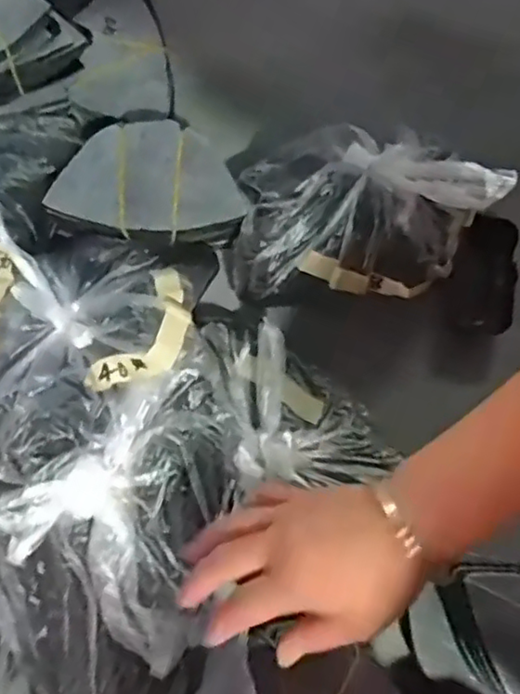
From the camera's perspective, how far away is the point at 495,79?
2.090 ft

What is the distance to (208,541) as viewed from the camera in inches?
16.16

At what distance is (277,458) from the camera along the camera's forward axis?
0.470 m

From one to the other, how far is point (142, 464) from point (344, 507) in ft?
0.550

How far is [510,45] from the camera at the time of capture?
0.648 metres

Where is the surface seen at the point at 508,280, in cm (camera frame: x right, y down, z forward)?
(21.1, -6.3, 56.6)

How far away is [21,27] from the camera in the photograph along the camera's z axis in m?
0.495

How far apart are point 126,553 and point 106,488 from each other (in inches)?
1.82

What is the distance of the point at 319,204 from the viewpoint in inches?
20.14

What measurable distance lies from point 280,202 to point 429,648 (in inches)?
13.71

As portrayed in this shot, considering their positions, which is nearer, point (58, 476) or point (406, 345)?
point (58, 476)

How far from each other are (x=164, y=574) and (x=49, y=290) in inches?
8.55

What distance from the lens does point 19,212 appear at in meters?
0.501

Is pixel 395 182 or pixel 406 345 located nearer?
pixel 395 182

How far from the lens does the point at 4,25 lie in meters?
0.487

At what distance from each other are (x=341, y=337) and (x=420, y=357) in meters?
0.077

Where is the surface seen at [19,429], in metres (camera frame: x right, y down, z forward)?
(-0.176, 0.055, 0.465)

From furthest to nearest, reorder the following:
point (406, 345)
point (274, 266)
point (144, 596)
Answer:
point (406, 345), point (274, 266), point (144, 596)

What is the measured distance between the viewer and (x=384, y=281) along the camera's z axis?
542mm

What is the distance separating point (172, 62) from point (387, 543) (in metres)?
0.477

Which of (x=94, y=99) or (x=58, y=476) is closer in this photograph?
(x=58, y=476)

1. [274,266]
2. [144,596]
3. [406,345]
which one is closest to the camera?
[144,596]

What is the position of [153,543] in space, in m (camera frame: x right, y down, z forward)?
(-0.077, 0.132, 0.468)
